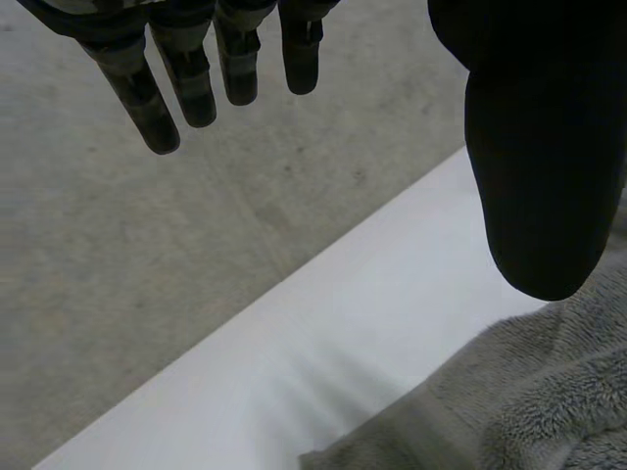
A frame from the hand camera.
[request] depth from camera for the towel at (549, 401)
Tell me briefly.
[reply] That's 20.1 centimeters.
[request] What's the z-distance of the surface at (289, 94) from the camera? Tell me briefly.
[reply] About 63.9 centimeters from the camera.
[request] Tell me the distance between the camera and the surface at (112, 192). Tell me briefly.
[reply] The depth is 54.0 centimeters.
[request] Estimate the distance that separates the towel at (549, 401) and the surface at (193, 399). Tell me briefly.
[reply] Roughly 35.9 centimeters in a straight line.
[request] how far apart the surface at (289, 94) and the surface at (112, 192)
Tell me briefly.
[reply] Around 31.6 centimeters, point to point.
